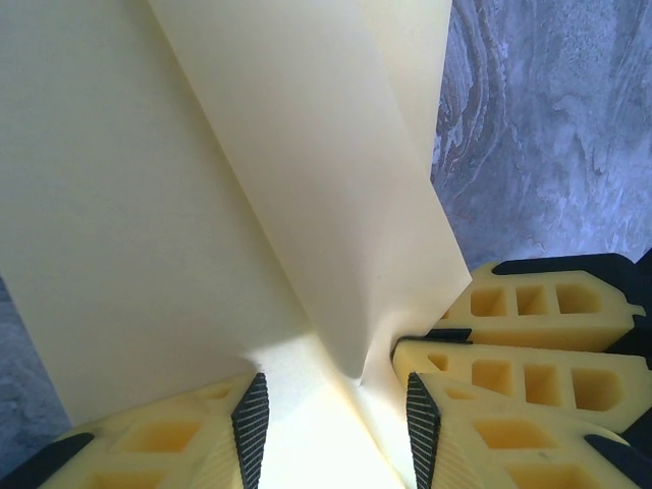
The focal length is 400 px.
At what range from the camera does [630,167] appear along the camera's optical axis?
0.305 m

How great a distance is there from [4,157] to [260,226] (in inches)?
1.62

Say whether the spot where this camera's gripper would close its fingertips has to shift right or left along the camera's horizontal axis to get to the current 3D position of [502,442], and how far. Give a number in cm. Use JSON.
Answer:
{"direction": "right", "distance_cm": 2.9}

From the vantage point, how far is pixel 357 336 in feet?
0.350

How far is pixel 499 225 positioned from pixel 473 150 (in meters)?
0.047

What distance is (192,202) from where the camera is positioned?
6.8cm

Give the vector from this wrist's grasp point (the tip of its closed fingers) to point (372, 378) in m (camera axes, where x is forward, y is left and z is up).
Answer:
(0.022, -0.011, -0.003)

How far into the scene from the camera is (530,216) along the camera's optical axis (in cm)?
18.4

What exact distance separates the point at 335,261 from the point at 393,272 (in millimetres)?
21

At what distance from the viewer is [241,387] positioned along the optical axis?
0.080m

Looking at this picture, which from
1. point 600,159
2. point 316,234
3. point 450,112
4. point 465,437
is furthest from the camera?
point 600,159

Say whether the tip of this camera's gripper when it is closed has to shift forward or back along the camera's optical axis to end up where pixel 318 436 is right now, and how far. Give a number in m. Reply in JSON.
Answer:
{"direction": "forward", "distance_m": 0.026}

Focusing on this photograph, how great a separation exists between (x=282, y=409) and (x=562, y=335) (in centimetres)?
7.7

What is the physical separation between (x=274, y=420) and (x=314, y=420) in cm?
1.7

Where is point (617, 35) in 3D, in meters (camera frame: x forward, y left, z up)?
(0.190, -0.138, 0.101)

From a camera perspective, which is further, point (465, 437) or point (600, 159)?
point (600, 159)

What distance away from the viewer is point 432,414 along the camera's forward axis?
7.2 cm

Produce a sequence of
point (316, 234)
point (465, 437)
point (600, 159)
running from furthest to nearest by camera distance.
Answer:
point (600, 159) > point (316, 234) > point (465, 437)

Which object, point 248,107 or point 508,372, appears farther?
point 508,372

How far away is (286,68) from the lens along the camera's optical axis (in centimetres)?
7.1

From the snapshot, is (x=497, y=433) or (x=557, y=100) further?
(x=557, y=100)

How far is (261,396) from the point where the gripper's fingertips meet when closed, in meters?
0.018

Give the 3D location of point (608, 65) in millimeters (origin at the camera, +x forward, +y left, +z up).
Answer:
(196, -138, 89)

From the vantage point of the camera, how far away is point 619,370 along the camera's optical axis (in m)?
0.094

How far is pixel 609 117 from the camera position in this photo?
22.5 centimetres

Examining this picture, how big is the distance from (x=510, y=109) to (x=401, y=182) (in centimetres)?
6.2

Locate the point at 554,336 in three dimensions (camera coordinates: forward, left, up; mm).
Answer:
(108, -61, -25)
